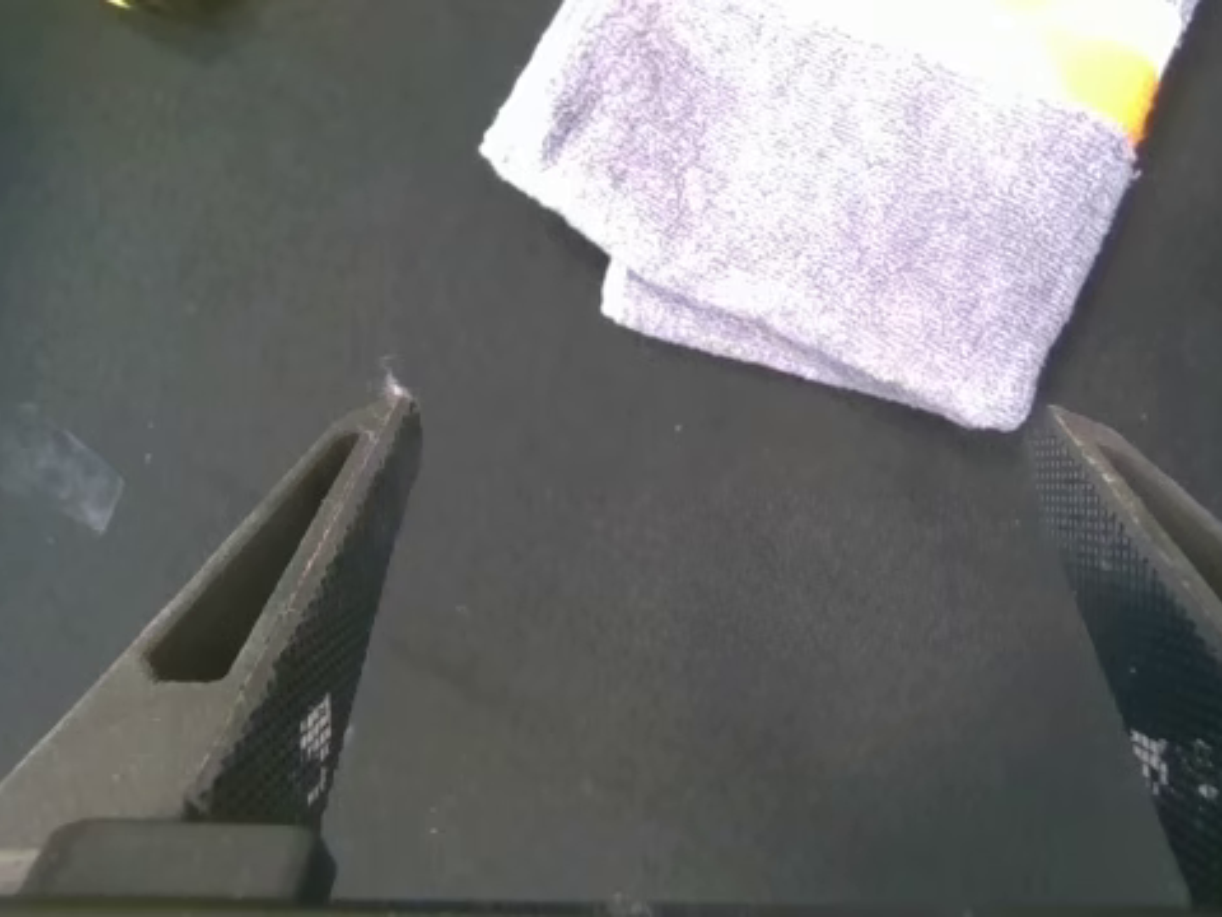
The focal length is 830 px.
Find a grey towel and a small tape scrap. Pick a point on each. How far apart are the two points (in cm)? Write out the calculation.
Grey towel: at (836, 177), depth ≈ 23.4 cm
Small tape scrap: at (44, 469), depth ≈ 31.5 cm
Gap across the image ≈ 29.9 cm
Depth gap = 31.5 − 23.4 = 8.1 cm
Distance = √(gap across the image² + depth gap²) = √(29.9² + 8.1²) = 31.0 cm
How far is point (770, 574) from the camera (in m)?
0.288
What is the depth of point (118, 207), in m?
0.305
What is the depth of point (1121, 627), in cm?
9.9
